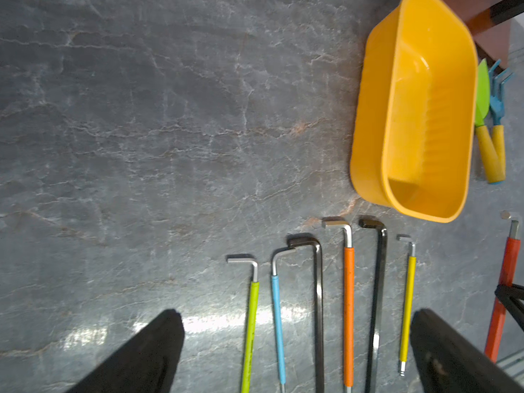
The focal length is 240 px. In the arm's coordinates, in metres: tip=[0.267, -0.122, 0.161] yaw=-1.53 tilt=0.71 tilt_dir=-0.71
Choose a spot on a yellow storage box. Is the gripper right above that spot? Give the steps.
Yellow storage box: pixel (409, 167)
Going straight down, the gripper lands at: (211, 249)
Error right in the picture ~ 0.280 m
Error up in the picture ~ 0.082 m
Picture right, in the arm's axes = (cos(yaw), sin(yaw)) = (cos(-1.53), sin(-1.53)) = (0.041, -0.999)
Picture up, in the arm's axes = (-sin(yaw), cos(yaw)) = (0.999, 0.041)
Move = error right * picture right + error up * picture up = 0.280 * (0.041, -0.999) + 0.082 * (0.999, 0.041) = (0.093, -0.276) m
Target = tip + move = (0.267, -0.122) + (0.093, -0.276) = (0.360, -0.398) m
Length of the move = sqrt(0.093**2 + (-0.276)**2) = 0.291 m
Lined up (within 0.02 m)? 0.291 >= 0.02, so no
